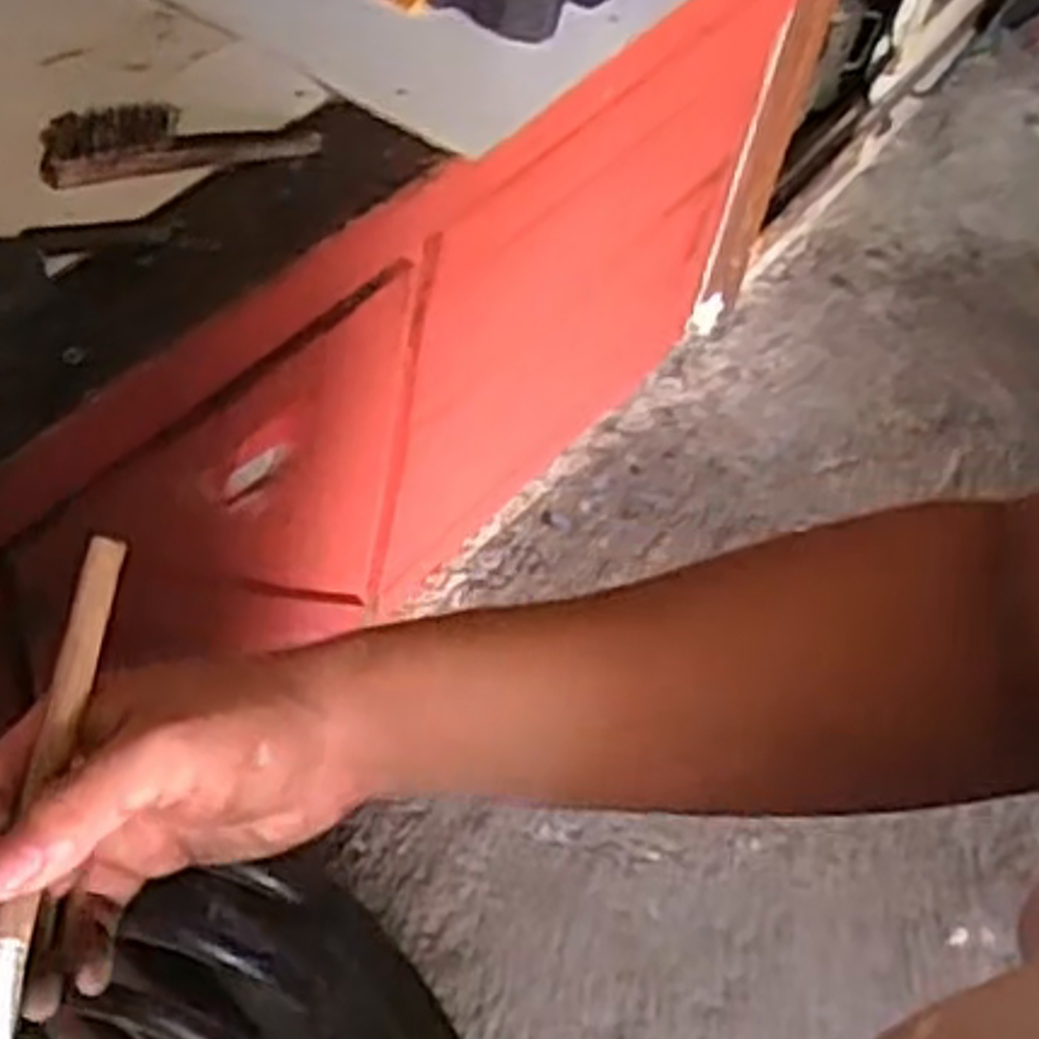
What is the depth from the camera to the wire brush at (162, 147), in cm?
110.9
